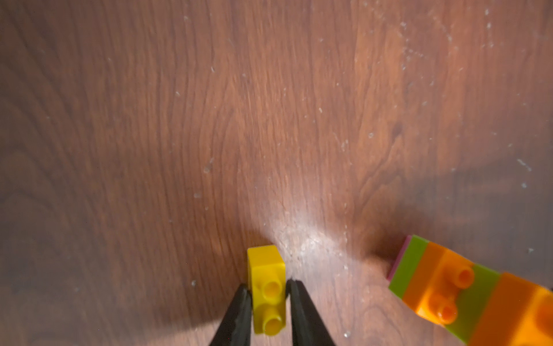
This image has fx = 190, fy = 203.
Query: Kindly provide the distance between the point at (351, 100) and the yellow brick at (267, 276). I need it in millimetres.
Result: Roughly 95 mm.
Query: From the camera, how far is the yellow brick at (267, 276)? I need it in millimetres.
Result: The yellow brick at (267, 276) sits about 82 mm away.
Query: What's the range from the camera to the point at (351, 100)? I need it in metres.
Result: Close to 0.107 m.
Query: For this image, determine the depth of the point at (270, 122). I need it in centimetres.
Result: That's 9.8 cm.
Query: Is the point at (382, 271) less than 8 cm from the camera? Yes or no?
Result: No.
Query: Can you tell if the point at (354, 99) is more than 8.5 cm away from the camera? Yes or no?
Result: Yes.
